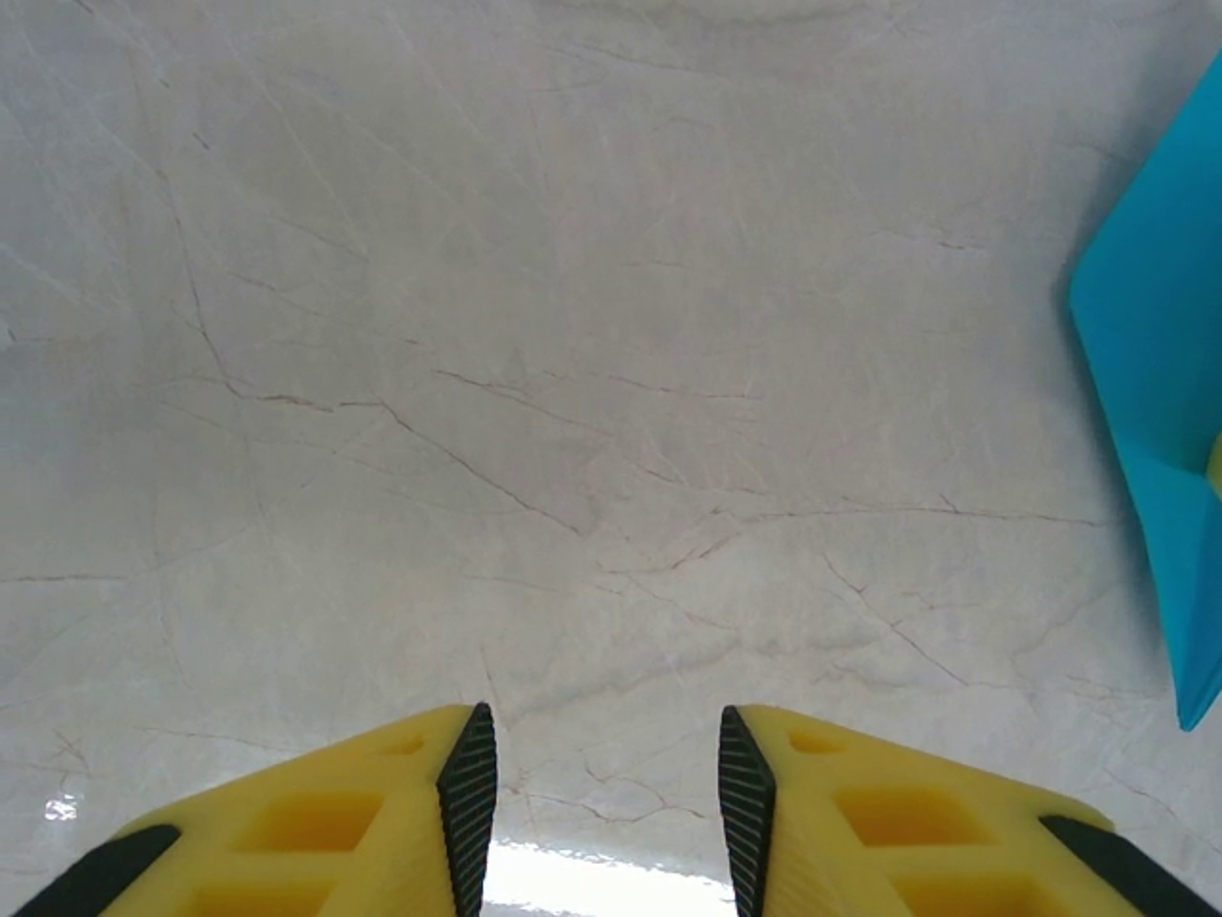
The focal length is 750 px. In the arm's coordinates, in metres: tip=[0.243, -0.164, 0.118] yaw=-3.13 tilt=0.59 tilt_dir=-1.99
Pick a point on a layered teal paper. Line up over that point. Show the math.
Layered teal paper: pixel (1148, 281)
Going straight down, the gripper lands at: (496, 629)
Gap right in the image ≈ 0.201 m
Gap up in the image ≈ 0.101 m
Image right, in the arm's axes = (cos(yaw), sin(yaw)) = (cos(-3.13), sin(-3.13)) = (-1.000, -0.012)
Image up, in the arm's axes = (-sin(yaw), cos(yaw)) = (0.012, -1.000)
Move = gap right × image right + gap up × image up = 0.201 × (-1.000, -0.012) + 0.101 × (0.012, -1.000) = (-0.200, -0.103) m
Target = tip + move = (0.243, -0.164) + (-0.200, -0.103) = (0.043, -0.267) m
Distance to move = √((-0.200)² + (-0.103)²) = 0.225 m
Lined up before the move (within 0.02 m)? 0.225 ≥ 0.02, so no
